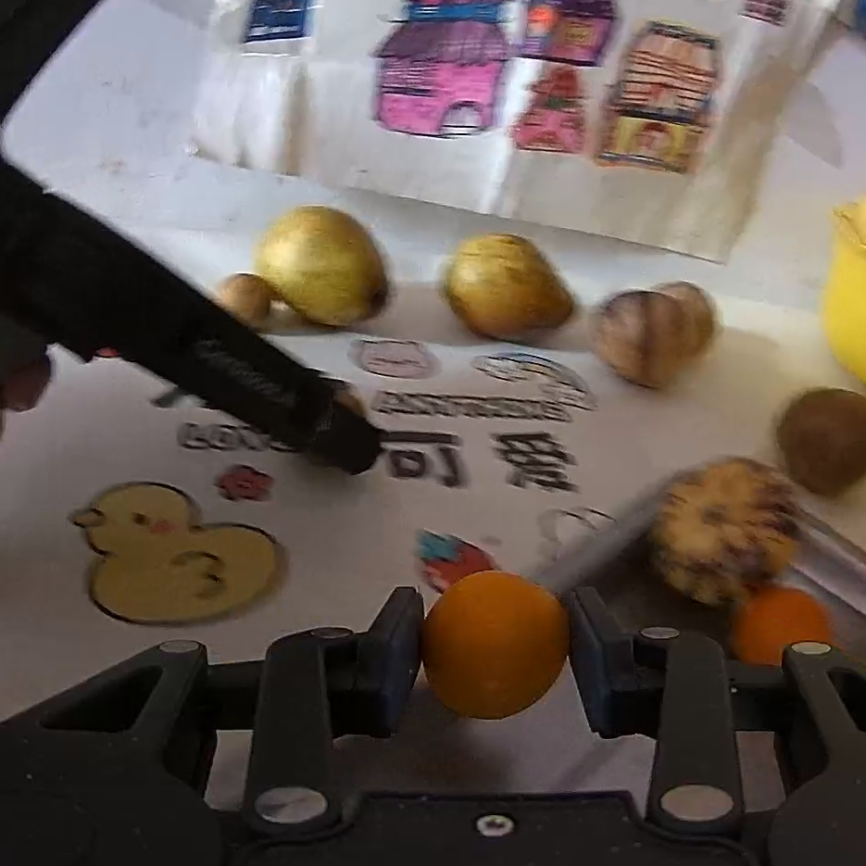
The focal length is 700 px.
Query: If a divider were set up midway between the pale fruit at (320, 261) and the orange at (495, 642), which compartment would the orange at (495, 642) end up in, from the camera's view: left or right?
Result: right
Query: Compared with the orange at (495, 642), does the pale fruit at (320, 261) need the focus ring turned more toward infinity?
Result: yes
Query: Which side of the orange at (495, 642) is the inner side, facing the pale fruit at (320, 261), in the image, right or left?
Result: left
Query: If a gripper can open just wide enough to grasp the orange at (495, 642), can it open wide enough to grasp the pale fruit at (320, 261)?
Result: no
